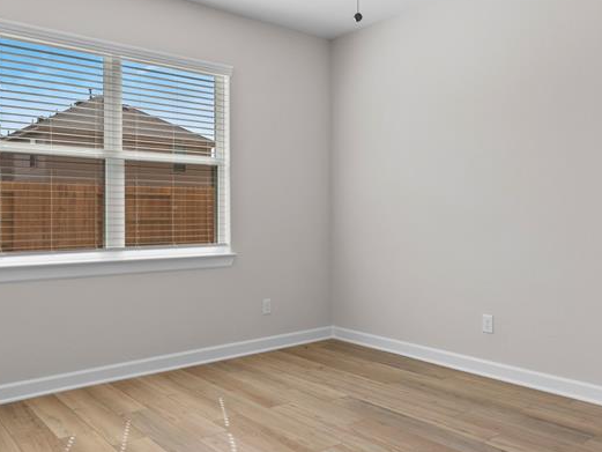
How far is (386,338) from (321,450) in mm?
1972

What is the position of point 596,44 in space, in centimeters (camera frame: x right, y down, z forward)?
(168, -103, 326)

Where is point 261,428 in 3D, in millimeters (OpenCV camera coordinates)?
(-202, 1020, 2889)

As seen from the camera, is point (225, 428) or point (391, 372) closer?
point (225, 428)

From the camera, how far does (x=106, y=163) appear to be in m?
3.72

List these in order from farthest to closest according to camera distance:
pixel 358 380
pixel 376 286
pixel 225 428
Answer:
pixel 376 286, pixel 358 380, pixel 225 428

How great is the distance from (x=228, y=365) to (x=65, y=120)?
199cm

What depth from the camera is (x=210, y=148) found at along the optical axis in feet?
13.9

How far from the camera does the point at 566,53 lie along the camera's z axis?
3404 mm

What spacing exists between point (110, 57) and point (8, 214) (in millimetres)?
1216

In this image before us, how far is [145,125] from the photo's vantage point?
3.89m

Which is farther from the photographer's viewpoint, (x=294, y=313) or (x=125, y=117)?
(x=294, y=313)

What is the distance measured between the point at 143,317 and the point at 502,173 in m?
2.56

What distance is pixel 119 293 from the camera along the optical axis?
3706 mm

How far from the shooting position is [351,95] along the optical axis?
15.6 ft

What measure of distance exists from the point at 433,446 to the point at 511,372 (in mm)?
1255

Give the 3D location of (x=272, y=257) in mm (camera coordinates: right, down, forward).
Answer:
(-238, 249, 4573)

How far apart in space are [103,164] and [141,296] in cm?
92

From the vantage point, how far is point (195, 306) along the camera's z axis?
4101mm

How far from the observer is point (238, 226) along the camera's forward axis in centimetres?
436

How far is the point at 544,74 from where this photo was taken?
3507 millimetres

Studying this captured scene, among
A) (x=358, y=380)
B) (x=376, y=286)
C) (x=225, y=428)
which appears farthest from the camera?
(x=376, y=286)

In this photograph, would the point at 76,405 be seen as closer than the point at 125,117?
Yes
